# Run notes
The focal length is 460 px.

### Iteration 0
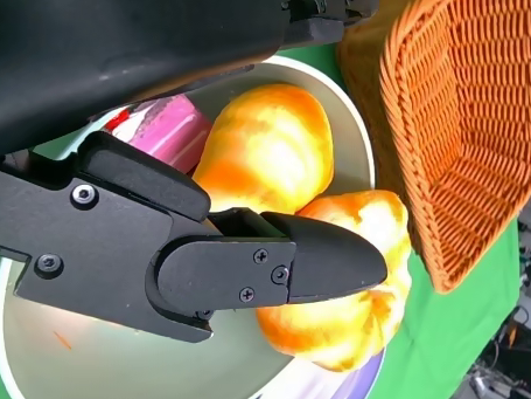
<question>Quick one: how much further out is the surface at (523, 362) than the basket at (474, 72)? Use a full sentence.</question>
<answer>The camera's distance to the surface at (523, 362) is greater than its distance to the basket at (474, 72) by 98.3 inches.</answer>

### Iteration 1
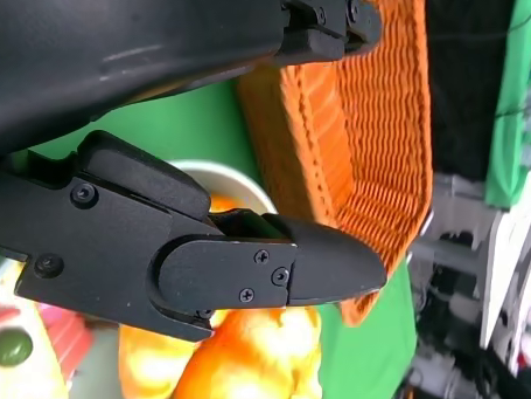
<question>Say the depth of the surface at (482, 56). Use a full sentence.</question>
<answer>From the viewpoint of this photo, the surface at (482, 56) is 32.7 inches away.</answer>
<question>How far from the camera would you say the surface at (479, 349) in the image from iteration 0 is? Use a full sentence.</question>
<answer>The distance between the lens and the surface at (479, 349) in the image from iteration 0 is 32.7 inches.</answer>

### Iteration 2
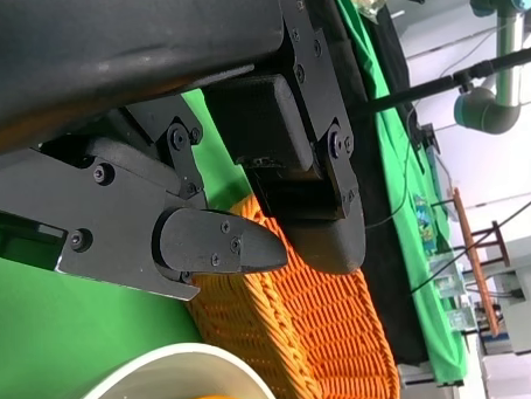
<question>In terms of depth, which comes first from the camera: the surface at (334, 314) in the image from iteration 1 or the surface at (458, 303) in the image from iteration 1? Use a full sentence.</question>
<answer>Of the surface at (334, 314) in the image from iteration 1 and the surface at (458, 303) in the image from iteration 1, the lower depth value goes to the surface at (334, 314) in the image from iteration 1.</answer>
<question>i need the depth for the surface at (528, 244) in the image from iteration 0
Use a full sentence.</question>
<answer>The camera depth at the surface at (528, 244) in the image from iteration 0 is 70.0 inches.</answer>
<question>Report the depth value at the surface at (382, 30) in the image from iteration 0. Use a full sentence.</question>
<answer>The estimated depth of the surface at (382, 30) in the image from iteration 0 from the camera is 11.0 inches.</answer>
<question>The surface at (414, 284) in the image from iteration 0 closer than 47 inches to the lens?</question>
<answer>Yep.</answer>
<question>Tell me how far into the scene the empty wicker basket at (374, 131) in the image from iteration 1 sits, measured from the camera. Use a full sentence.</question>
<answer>The distance from the camera to the empty wicker basket at (374, 131) in the image from iteration 1 is 18.8 inches.</answer>
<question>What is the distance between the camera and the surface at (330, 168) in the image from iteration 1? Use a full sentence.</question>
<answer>In camera coordinates, the surface at (330, 168) in the image from iteration 1 has a depth of 18.5 inches.</answer>
